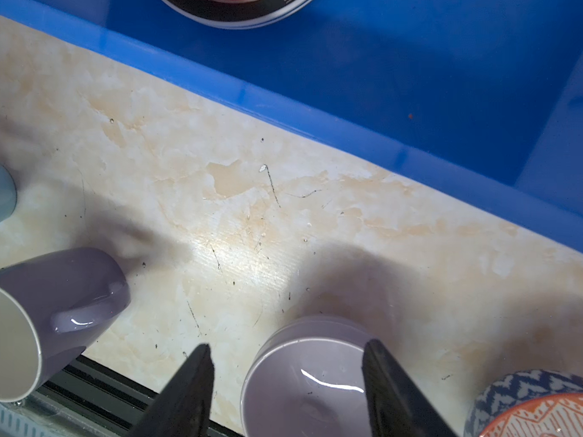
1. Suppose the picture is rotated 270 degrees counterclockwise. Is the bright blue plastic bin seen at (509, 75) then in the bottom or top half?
Bottom.
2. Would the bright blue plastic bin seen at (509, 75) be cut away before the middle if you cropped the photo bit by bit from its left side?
No.
